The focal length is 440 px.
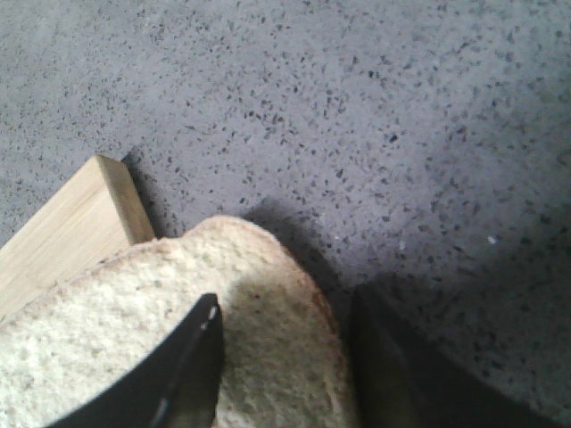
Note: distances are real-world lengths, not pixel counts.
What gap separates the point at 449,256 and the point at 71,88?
0.736ft

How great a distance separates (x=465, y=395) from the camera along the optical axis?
0.068m

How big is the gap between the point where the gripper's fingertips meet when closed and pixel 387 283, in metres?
0.031

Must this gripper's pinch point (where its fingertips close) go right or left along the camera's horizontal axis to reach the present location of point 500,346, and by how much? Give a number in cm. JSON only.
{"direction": "right", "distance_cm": 5.2}

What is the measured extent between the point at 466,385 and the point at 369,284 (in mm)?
59

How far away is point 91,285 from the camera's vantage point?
130 millimetres

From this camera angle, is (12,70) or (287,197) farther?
(12,70)

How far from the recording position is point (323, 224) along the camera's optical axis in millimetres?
143

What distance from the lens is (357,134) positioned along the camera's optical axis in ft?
0.474

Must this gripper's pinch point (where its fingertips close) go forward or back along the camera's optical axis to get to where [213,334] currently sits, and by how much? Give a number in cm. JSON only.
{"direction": "back", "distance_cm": 2.0}

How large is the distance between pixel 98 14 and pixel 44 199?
4.41 inches

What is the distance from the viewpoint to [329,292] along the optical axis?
0.136m

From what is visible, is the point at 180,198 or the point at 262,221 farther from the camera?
the point at 180,198

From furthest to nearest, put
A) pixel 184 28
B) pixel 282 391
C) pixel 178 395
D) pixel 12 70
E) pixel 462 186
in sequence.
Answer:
pixel 12 70 → pixel 184 28 → pixel 462 186 → pixel 282 391 → pixel 178 395

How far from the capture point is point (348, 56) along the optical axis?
0.154m

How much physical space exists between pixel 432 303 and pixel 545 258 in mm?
30

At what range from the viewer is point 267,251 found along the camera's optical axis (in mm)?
115

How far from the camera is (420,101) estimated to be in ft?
0.447

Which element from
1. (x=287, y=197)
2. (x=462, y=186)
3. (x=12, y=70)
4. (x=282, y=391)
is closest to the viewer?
(x=282, y=391)

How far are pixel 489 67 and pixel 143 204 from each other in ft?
0.472

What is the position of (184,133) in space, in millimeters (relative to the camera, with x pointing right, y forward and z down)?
(-45, 191, -31)

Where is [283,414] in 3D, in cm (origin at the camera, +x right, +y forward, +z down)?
(-0.1, 9.9, 4.7)

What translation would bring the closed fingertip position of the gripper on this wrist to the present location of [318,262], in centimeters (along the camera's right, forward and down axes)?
(0.9, 2.4, -1.3)

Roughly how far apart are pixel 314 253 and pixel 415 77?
0.065 metres

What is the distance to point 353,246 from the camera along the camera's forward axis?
136mm

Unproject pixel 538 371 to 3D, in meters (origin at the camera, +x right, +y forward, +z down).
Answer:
(0.059, 0.105, 0.040)

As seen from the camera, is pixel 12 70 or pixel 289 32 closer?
pixel 289 32
